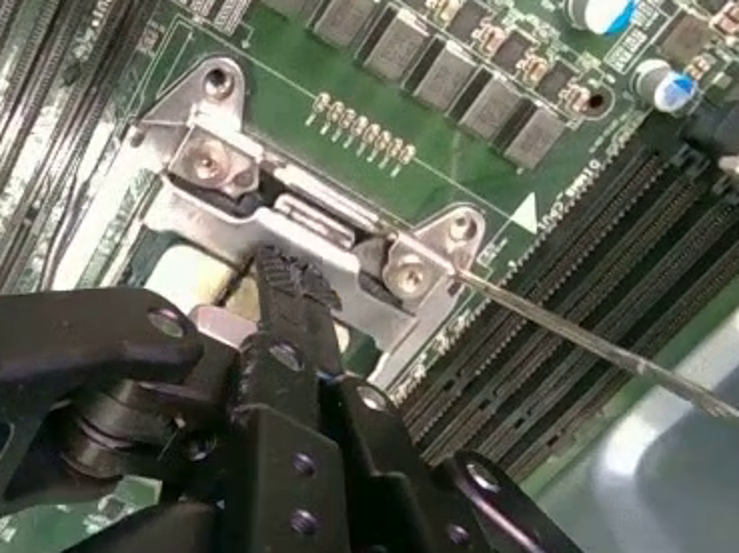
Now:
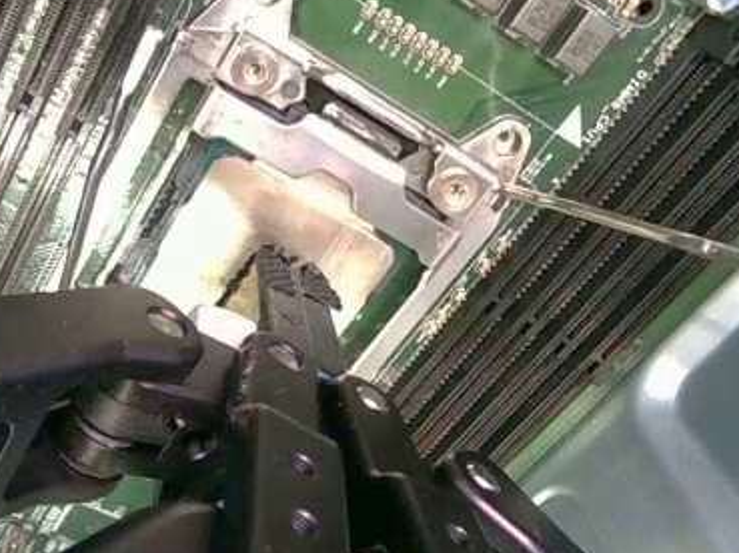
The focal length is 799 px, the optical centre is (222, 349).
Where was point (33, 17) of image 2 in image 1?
out of view
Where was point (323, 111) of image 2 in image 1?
[275, 205]
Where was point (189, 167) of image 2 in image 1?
[144, 254]
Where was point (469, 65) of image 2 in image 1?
[422, 155]
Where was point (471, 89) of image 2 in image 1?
[425, 178]
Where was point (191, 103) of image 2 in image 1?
[143, 194]
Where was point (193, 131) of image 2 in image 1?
[145, 223]
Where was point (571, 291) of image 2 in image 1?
[530, 368]
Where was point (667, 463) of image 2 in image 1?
[624, 541]
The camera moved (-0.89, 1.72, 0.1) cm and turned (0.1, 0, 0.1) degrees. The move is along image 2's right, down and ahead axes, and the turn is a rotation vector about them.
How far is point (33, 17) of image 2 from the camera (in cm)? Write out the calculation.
In image 1: out of view, so can't triangulate
Estimated depth: about 14.4 cm
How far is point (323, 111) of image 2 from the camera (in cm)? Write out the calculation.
In image 1: (275, 205)
Lens distortion: small
Without the rotation = (275, 205) rotated by (-0.1, 0, -0.1) degrees = (275, 206)
Shift in y = 206 - 111 = 95 px
Pixels from centre = 206 - 349 = -143 px
Depth = (focal length * move down - pixels from centre * move ahead) / shift = (799 * 1.72 - (-143) * 0.1) / 95 = (1374.28 - (-14.3)) / 95 = 1388.58 / 95 = 14.6 cm
